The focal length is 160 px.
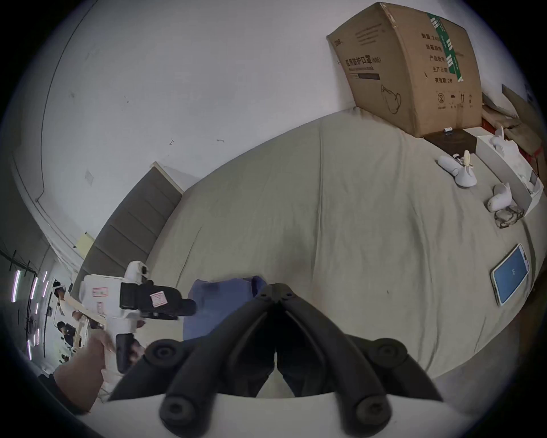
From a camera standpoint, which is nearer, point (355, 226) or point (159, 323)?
point (355, 226)

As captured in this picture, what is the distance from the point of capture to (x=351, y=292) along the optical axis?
23.6 centimetres

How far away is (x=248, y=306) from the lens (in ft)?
0.265

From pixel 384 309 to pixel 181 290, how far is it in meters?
0.550

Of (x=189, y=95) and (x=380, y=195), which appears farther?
(x=189, y=95)

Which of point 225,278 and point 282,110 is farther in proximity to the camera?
point 282,110

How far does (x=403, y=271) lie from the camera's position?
0.208 meters

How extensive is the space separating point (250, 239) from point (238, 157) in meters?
0.798

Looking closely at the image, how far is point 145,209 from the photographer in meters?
0.898

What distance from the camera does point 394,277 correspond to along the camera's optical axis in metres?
0.212

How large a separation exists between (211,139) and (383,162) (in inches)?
41.16

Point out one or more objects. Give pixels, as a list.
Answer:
- phone (510,278)

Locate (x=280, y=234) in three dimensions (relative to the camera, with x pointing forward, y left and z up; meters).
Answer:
(0.401, -0.018, -0.039)

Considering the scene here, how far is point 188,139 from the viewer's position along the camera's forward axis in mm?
976

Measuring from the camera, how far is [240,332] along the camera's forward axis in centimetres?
6.0

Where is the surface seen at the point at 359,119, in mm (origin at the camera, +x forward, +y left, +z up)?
(623, -422, 486)

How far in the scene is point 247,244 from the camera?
43.6 cm

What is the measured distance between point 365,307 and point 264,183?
1.711 ft
